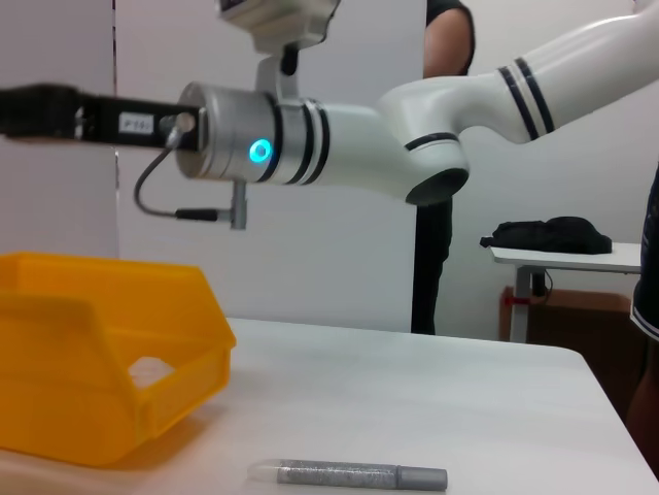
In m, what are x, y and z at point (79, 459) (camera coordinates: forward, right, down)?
(0.420, -0.161, 0.139)

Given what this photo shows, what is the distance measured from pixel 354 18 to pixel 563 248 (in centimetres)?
141.0

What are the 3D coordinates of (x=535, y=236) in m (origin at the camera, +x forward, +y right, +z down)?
(2.020, 0.683, -0.044)

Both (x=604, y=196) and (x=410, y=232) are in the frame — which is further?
(x=604, y=196)

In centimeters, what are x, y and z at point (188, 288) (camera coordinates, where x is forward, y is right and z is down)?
(51.7, -11.0, 3.1)

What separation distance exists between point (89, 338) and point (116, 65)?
0.54m

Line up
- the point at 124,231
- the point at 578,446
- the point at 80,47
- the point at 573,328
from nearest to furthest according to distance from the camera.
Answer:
1. the point at 578,446
2. the point at 80,47
3. the point at 124,231
4. the point at 573,328

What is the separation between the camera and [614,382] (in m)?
2.28

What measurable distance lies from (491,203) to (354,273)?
1.87 meters

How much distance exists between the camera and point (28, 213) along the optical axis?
67.8cm

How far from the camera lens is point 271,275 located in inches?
32.81

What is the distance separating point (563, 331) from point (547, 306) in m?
0.11

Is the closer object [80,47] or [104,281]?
[104,281]

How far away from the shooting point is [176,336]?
1.715 ft

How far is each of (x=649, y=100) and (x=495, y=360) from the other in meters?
2.16

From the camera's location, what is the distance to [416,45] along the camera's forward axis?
2.513 ft

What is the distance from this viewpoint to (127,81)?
32.77 inches

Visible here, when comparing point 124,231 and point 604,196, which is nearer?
point 124,231

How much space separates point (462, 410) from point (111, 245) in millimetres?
528

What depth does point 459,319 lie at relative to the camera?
2637 mm

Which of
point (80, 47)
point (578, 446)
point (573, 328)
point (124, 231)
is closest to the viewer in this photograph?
point (578, 446)

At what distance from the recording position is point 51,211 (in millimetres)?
719

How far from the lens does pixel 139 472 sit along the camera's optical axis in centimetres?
42.3
